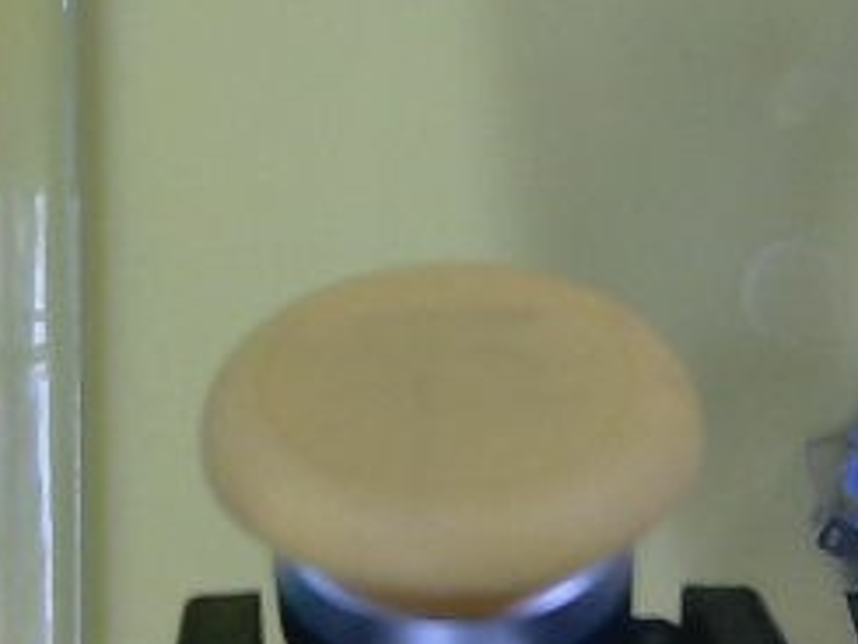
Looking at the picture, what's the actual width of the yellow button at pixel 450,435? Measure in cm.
My estimate is 4.2 cm.
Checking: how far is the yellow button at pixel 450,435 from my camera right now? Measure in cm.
Estimated at 14.1 cm.
